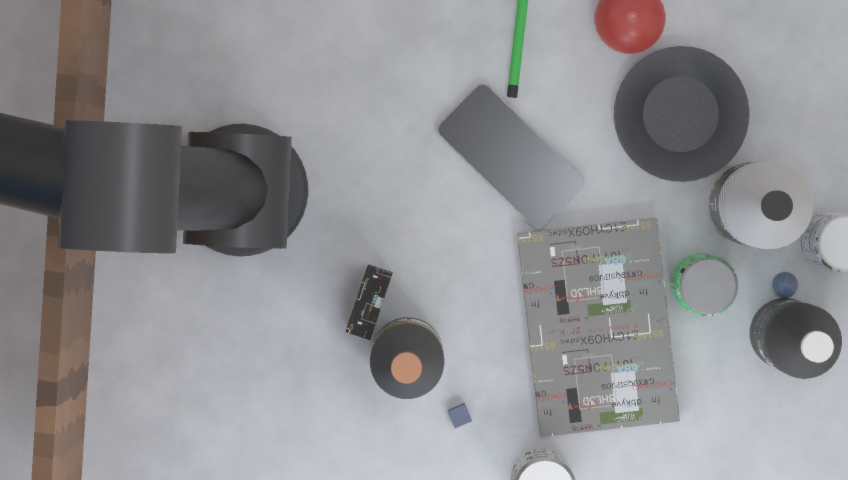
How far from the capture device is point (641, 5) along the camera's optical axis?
3484mm

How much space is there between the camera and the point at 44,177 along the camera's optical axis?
119.00 inches

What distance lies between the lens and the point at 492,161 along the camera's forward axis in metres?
3.547

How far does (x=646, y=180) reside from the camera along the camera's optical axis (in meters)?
3.556

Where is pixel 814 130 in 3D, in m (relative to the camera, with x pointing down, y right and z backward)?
(-0.117, 0.418, -3.555)

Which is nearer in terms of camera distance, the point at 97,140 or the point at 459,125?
the point at 97,140

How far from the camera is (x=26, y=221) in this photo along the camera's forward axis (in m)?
4.159

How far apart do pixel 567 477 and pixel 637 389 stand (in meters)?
0.151

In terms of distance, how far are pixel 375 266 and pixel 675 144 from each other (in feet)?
1.136

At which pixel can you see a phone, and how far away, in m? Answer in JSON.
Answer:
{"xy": [510, 156], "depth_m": 3.547}

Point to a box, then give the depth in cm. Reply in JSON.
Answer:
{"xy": [369, 302], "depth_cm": 347.3}

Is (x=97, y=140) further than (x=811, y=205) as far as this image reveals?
No

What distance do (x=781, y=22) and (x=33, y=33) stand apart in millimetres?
1059

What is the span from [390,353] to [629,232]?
34.5 centimetres

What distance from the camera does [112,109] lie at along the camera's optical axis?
355.4cm

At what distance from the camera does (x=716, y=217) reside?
3450 millimetres

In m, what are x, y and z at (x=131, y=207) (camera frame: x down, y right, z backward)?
(-0.029, -0.263, -2.983)

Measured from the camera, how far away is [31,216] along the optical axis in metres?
4.158
